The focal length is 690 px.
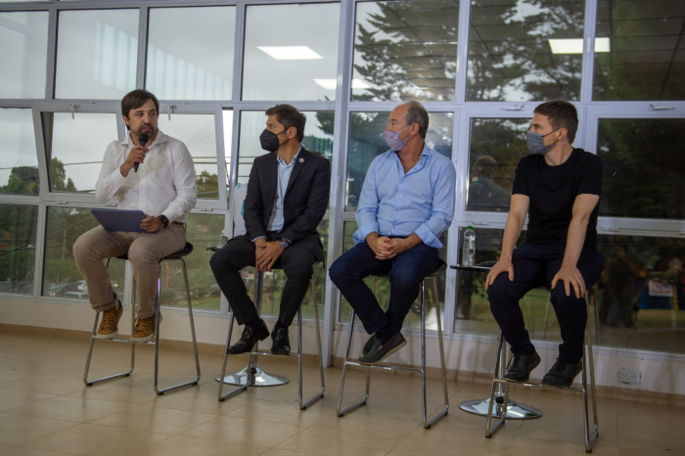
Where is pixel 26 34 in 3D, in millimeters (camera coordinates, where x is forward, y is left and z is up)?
(5469, 2515, 1540)

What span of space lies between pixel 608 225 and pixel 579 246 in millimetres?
1257

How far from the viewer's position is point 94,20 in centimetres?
533

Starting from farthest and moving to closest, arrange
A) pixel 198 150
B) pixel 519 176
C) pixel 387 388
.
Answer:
pixel 198 150 > pixel 387 388 > pixel 519 176

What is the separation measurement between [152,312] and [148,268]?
10.0 inches

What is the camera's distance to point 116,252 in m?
3.79

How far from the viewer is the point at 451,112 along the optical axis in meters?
4.52

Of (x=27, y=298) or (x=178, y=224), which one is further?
(x=27, y=298)

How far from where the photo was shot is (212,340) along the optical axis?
4.91 meters

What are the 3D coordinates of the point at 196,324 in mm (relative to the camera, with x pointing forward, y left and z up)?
(4957, 1057, -696)

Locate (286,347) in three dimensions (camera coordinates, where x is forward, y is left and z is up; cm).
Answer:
(343, 28, -60)

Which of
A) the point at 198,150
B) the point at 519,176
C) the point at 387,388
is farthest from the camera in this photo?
the point at 198,150

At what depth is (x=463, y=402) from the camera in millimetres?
3711

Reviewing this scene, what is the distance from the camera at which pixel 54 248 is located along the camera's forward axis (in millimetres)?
5371

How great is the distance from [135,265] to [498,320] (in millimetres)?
1864

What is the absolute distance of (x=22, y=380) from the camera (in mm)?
3748

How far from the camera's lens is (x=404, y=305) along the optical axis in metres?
3.26

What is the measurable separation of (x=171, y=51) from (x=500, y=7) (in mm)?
2409

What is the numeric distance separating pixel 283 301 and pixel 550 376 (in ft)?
4.36

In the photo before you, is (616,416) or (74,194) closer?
(616,416)

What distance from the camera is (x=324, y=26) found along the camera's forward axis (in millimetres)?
4871

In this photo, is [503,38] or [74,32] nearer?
[503,38]

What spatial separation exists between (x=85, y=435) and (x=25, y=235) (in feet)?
10.4
